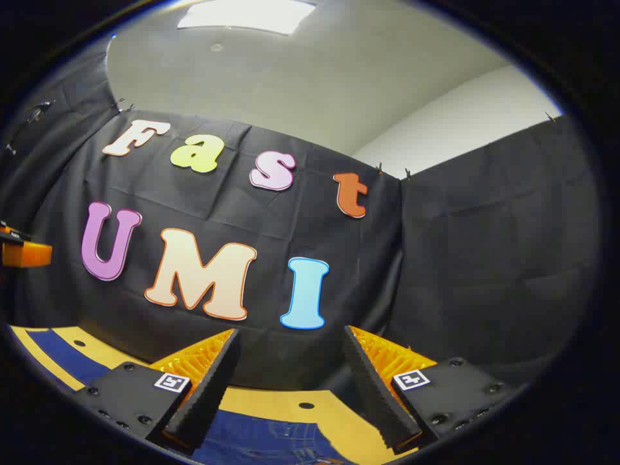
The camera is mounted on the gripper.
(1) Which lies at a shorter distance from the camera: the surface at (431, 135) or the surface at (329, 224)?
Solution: the surface at (329, 224)
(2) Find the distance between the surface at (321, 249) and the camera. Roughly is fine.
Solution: approximately 83 centimetres
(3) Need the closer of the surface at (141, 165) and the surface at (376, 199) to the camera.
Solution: the surface at (141, 165)
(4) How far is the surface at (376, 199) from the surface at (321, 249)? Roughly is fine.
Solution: approximately 51 centimetres
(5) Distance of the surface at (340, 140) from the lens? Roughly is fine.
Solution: approximately 224 centimetres
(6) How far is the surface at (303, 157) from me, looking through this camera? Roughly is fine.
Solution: approximately 100 centimetres
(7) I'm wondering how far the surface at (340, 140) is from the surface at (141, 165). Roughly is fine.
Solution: approximately 214 centimetres
